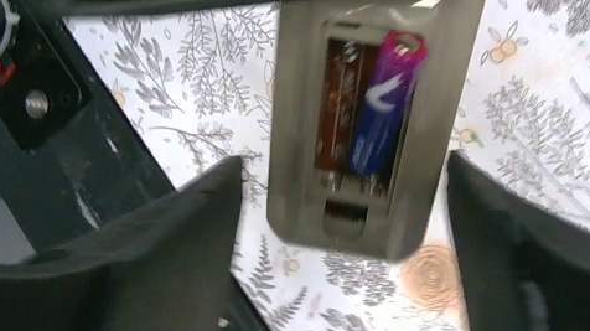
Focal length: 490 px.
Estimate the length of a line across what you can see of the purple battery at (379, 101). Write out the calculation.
True size: about 1.1 cm
Endpoints: (365, 97), (405, 110)
Size in the image = sqrt((405 - 365)^2 + (110 - 97)^2) = 42 px
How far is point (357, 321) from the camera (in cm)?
30.5
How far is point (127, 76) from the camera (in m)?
0.35
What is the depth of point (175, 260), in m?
0.08
